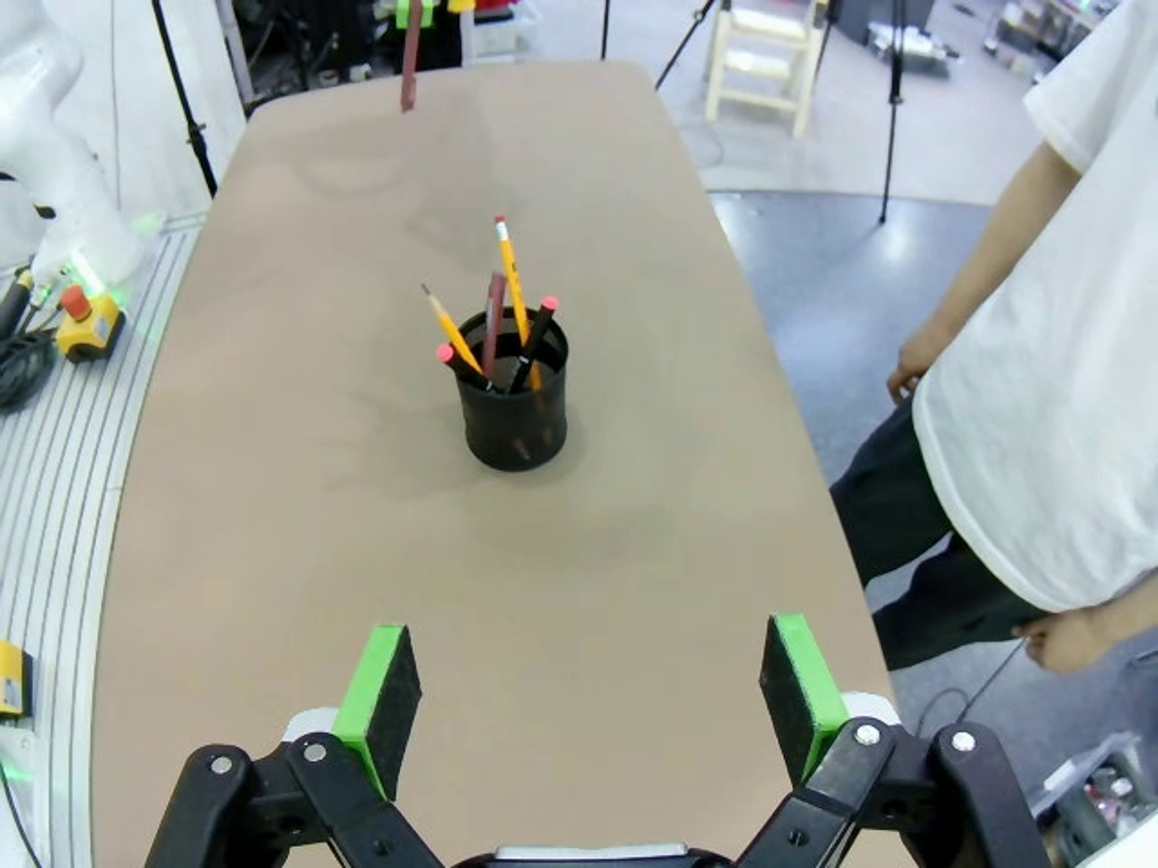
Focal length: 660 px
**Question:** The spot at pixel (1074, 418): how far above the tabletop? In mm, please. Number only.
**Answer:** 84

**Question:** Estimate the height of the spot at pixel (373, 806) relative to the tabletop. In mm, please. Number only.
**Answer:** 334

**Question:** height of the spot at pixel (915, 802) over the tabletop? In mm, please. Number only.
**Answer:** 332

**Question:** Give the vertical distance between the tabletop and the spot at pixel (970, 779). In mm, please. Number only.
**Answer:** 344

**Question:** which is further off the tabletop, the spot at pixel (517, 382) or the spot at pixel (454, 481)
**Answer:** spot at pixel (517, 382)

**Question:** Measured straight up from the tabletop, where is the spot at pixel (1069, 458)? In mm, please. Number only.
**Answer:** 54

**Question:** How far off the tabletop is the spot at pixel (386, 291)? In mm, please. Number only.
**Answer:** 0

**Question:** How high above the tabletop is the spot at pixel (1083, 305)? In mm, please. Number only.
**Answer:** 157

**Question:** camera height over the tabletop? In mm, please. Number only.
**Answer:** 440

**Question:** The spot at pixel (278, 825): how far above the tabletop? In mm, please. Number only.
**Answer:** 321

